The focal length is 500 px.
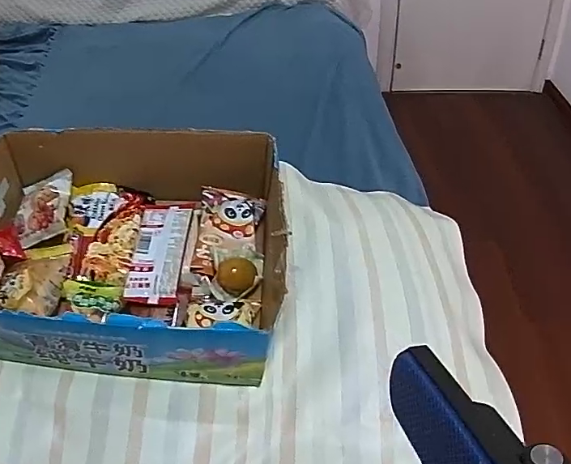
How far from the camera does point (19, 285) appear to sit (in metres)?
0.45

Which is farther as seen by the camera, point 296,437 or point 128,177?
point 128,177

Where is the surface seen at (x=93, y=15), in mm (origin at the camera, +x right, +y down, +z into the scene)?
(-693, -813, 1653)

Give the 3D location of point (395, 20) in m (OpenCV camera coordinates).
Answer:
(0.483, -0.850, 1.909)

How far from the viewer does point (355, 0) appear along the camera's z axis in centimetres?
178.6

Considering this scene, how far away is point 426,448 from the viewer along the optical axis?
3.93 inches

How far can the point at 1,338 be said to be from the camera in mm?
419

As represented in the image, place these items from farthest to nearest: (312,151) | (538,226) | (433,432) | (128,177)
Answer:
(538,226), (312,151), (128,177), (433,432)

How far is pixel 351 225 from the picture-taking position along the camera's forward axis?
62.0 cm

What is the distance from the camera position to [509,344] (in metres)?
1.30

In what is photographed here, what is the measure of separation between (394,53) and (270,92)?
94.2 cm

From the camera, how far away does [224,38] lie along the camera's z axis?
1.55m

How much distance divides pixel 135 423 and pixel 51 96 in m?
1.25

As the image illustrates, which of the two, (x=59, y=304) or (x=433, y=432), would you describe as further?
(x=59, y=304)

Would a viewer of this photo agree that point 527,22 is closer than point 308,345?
No

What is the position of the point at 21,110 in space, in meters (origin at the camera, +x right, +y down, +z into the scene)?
(-0.787, -0.368, 1.333)

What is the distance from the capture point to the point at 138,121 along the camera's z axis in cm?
128.0

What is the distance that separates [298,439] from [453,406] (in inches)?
15.30

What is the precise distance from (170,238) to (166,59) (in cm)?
112.1

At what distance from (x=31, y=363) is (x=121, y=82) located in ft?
3.74

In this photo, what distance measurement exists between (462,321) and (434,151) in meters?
1.44

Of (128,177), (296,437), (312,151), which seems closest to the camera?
(296,437)

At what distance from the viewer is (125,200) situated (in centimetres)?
56.6
